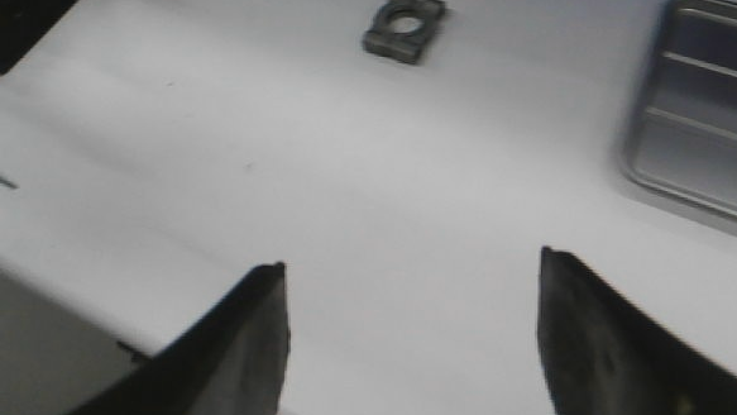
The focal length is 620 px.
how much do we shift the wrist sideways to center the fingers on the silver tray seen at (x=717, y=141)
Right 17.1 cm.
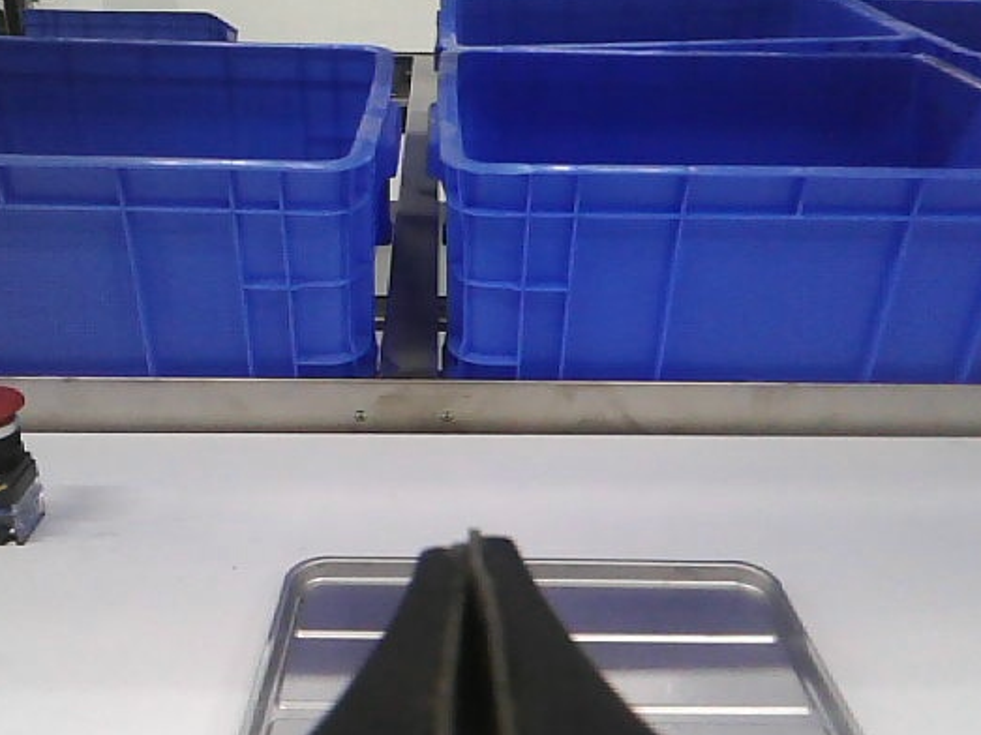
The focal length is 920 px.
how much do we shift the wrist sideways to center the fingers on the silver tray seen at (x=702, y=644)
Right 10.7 cm.
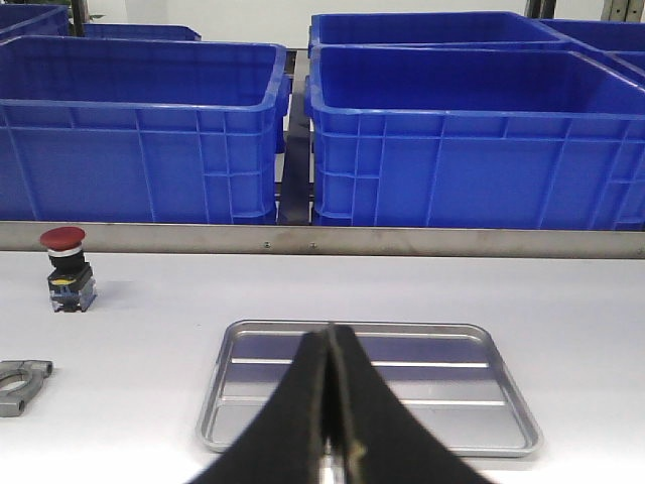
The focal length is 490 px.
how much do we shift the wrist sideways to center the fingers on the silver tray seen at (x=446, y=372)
Right 10.1 cm.
